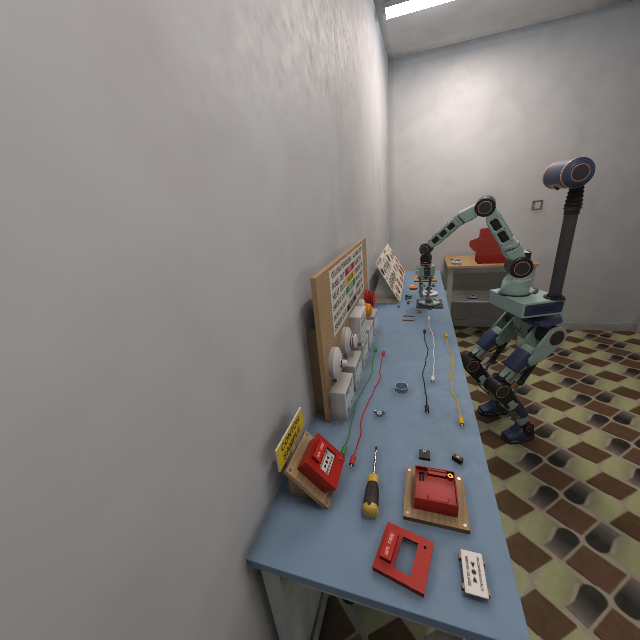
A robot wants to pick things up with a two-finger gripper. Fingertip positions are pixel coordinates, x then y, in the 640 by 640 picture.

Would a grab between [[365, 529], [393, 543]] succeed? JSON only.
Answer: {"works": false, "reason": "finger_hits_object"}

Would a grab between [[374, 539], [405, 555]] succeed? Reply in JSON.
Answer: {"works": true}

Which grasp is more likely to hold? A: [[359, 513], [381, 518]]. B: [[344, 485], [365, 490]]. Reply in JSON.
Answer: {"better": "A", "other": "finger_hits_object"}

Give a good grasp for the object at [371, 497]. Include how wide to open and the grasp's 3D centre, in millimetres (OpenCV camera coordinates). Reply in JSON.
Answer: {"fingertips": [[361, 495], [383, 498]], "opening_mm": 51, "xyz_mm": [121, 408, 683]}

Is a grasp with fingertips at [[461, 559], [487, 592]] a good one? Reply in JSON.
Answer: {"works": false, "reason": "too_narrow"}

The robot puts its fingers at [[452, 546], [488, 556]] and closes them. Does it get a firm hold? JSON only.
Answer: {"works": false, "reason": "slips"}

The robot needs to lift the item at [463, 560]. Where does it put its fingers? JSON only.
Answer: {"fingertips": [[454, 568], [492, 578]]}

